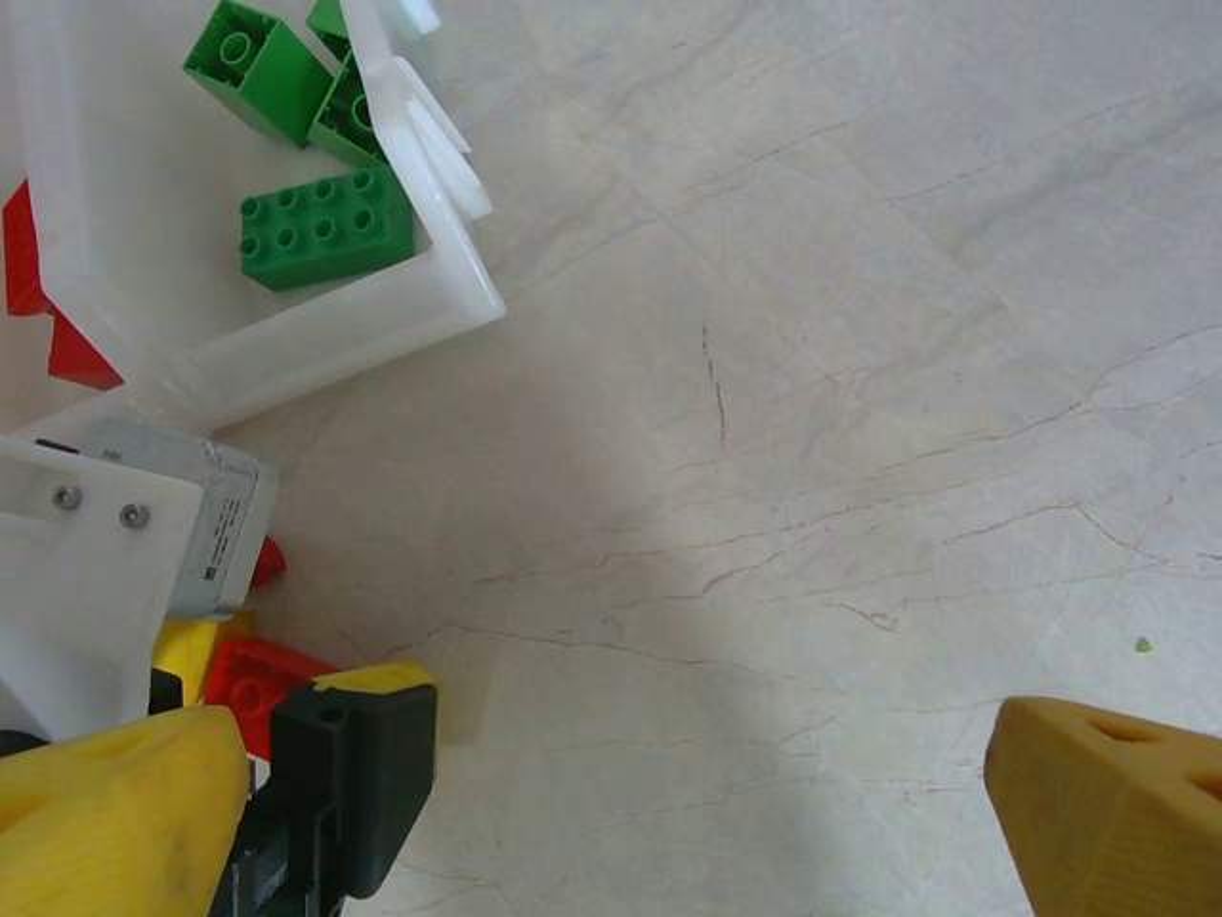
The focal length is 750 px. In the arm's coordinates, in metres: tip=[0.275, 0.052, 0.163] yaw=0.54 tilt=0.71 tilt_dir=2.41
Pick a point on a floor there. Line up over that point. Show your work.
Floor there: pixel (825, 457)
Going straight down, the gripper lands at: (729, 669)
Gap right in the image ≈ 0.034 m
Gap up in the image ≈ 0.066 m
Image right, in the arm's axes = (cos(yaw), sin(yaw)) = (cos(0.54), sin(0.54)) = (0.858, 0.514)
Image up, in the arm's axes = (-sin(yaw), cos(yaw)) = (-0.514, 0.858)
Move = gap right × image right + gap up × image up = 0.034 × (0.858, 0.514) + 0.066 × (-0.514, 0.858) = (-0.005, 0.074) m
Goal = tip + move = (0.275, 0.052) + (-0.005, 0.074) = (0.270, 0.126) m
Length of the move = √((-0.005)² + 0.074²) = 0.074 m
Lined up before moving (within 0.02 m)? 0.074 ≥ 0.02, so no
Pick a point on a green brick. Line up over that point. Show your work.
Green brick: pixel (337, 228)
Going straight down, the gripper lands at: (729, 669)
Gap right in the image ≈ -0.132 m
Gap up in the image ≈ 0.156 m
Image right, in the arm's axes = (cos(yaw), sin(yaw)) = (cos(0.54), sin(0.54)) = (0.858, 0.514)
Image up, in the arm's axes = (-sin(yaw), cos(yaw)) = (-0.514, 0.858)
Move = gap right × image right + gap up × image up = -0.132 × (0.858, 0.514) + 0.156 × (-0.514, 0.858) = (-0.193, 0.066) m
Goal = tip + move = (0.275, 0.052) + (-0.193, 0.066) = (0.082, 0.118) m
Length of the move = √((-0.193)² + 0.066²) = 0.204 m
Lined up before moving (within 0.02 m)? 0.204 ≥ 0.02, so no
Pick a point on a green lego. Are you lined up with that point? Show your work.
Green lego: pixel (249, 58)
Going straight down, the gripper lands at: (729, 669)
Gap right in the image ≈ -0.162 m
Gap up in the image ≈ 0.220 m
Image right, in the arm's axes = (cos(yaw), sin(yaw)) = (cos(0.54), sin(0.54)) = (0.858, 0.514)
Image up, in the arm's axes = (-sin(yaw), cos(yaw)) = (-0.514, 0.858)
Move = gap right × image right + gap up × image up = -0.162 × (0.858, 0.514) + 0.220 × (-0.514, 0.858) = (-0.252, 0.105) m
Goal = tip + move = (0.275, 0.052) + (-0.252, 0.105) = (0.023, 0.157) m
Length of the move = √((-0.252)² + 0.105²) = 0.273 m
Lined up (within 0.02 m)? 0.273 ≥ 0.02, so no
